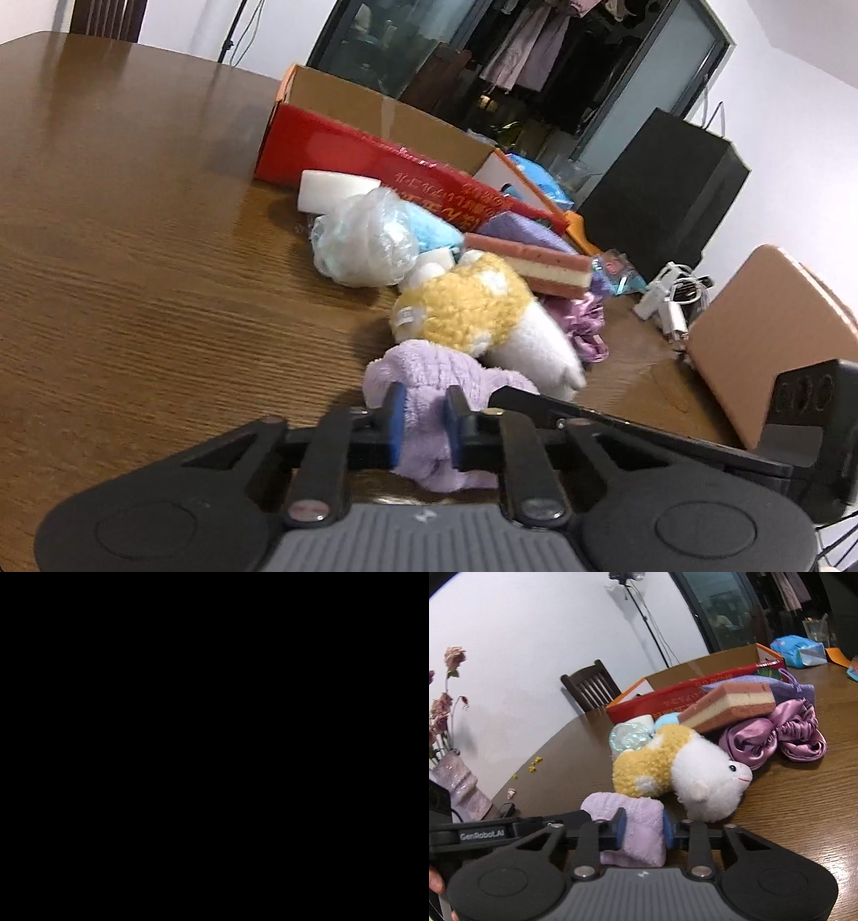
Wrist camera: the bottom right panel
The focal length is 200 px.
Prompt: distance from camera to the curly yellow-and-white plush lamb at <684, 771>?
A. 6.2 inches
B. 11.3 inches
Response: A

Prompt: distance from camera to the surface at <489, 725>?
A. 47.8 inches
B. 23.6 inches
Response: B

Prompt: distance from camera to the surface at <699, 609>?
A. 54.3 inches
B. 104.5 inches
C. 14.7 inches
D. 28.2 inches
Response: A

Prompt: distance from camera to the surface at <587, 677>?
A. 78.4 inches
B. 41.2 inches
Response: B

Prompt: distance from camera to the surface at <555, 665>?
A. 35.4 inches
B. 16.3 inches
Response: A

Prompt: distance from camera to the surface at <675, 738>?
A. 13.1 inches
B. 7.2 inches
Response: B

